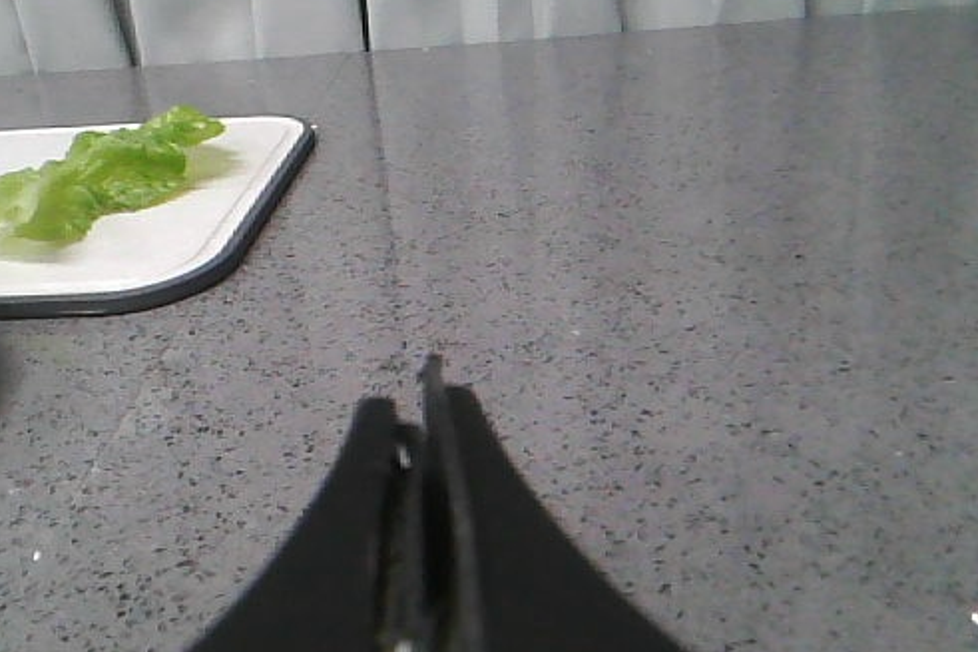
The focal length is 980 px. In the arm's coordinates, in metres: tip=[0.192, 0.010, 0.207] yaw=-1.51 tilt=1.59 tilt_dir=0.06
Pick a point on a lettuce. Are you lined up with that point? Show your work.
Lettuce: at (134, 168)
Going straight down, the gripper lands: below the picture
Error right in the picture ≈ -0.149 m
Error up in the picture ≈ 0.369 m
Picture right, in the arm's axes = (cos(yaw), sin(yaw)) = (cos(-1.51), sin(-1.51)) = (0.061, -0.998)
Picture up, in the arm's axes = (-sin(yaw), cos(yaw)) = (0.998, 0.061)
Move = error right * picture right + error up * picture up = -0.149 * (0.061, -0.998) + 0.369 * (0.998, 0.061) = (0.359, 0.171) m
Target = tip + move = (0.192, 0.010) + (0.359, 0.171) = (0.551, 0.181) m
Length of the move = sqrt(0.359^2 + 0.171^2) = 0.398 m
Lined up (within 0.02 m)? 0.398 >= 0.02, so no
